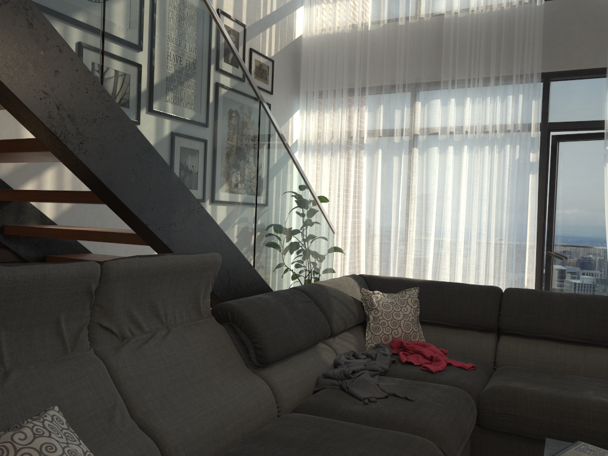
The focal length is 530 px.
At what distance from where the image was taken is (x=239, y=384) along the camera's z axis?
2.02 meters

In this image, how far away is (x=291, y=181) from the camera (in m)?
3.15

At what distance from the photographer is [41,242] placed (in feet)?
9.71

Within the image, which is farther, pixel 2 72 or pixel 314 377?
pixel 314 377

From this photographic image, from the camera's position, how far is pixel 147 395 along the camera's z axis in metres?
1.69

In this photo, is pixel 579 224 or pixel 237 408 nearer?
pixel 237 408

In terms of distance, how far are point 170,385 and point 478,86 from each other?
4.06m

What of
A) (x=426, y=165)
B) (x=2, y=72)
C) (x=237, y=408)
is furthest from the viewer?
(x=426, y=165)

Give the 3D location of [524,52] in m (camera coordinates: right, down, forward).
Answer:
(1.94, -1.54, 4.63)

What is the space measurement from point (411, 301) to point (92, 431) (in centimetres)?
212

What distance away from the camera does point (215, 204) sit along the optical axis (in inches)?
97.9

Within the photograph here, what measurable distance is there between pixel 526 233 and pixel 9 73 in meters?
4.21

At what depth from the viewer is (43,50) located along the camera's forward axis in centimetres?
161

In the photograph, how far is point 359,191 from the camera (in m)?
5.29

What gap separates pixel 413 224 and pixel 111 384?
375 cm

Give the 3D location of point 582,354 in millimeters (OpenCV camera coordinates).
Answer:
(1487, 678, 2814)

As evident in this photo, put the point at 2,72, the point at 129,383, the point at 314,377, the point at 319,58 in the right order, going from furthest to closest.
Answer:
the point at 319,58 → the point at 314,377 → the point at 129,383 → the point at 2,72

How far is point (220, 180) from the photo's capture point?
8.25 feet

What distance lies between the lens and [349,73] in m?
5.31

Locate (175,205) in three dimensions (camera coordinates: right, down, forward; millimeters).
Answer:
(-530, -94, 2172)

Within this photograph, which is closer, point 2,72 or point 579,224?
point 2,72

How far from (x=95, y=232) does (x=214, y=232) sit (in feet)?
1.84

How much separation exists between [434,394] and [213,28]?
190cm
